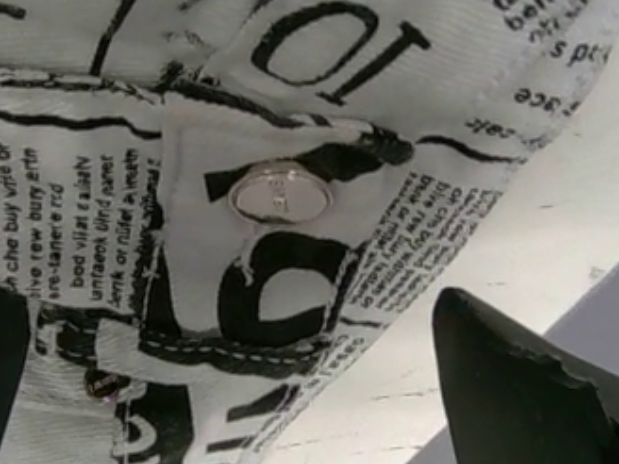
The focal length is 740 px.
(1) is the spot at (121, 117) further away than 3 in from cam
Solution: Yes.
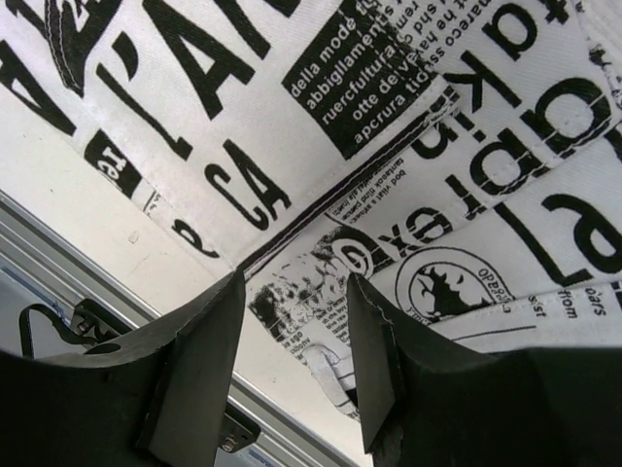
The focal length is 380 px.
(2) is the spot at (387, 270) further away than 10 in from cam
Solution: No.
